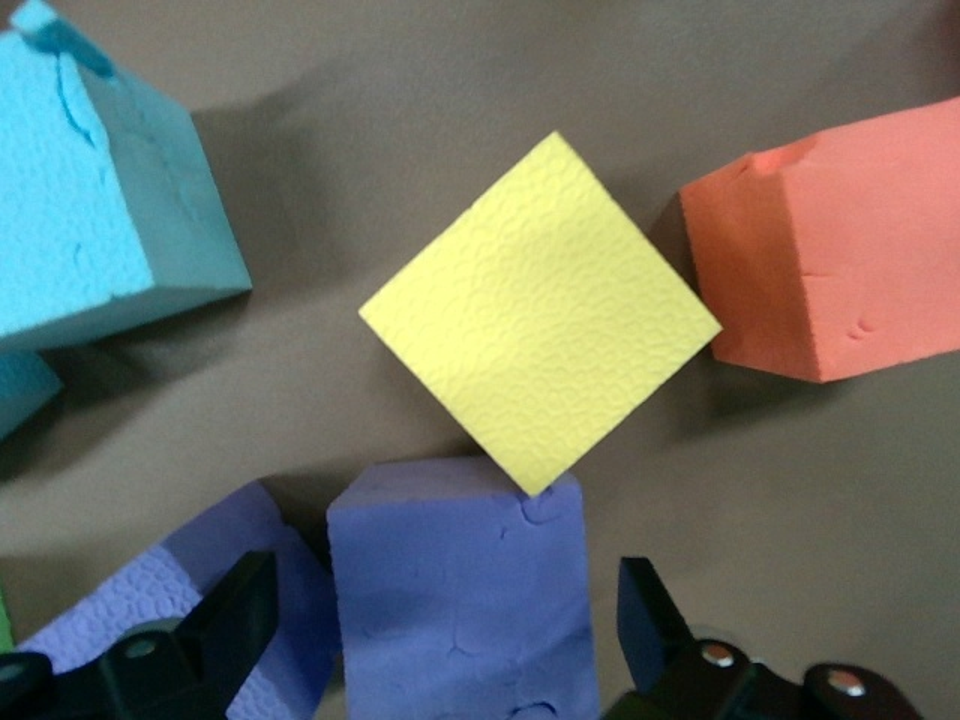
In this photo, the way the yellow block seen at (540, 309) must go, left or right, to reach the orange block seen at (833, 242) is right.
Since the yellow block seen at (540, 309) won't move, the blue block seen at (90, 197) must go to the right in the image to meet it.
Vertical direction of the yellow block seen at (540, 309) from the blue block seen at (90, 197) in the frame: down
